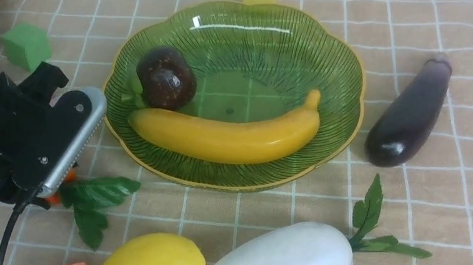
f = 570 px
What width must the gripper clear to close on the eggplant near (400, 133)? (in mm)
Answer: Roughly 44mm.
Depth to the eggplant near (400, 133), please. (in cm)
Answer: Roughly 48.9cm.
